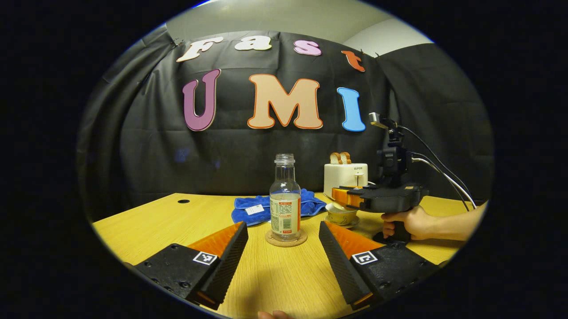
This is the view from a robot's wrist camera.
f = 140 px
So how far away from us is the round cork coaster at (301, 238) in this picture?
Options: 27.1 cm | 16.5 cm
27.1 cm

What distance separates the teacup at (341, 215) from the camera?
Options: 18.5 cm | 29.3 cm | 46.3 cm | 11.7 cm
29.3 cm

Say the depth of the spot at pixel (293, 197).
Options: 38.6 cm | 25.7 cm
25.7 cm

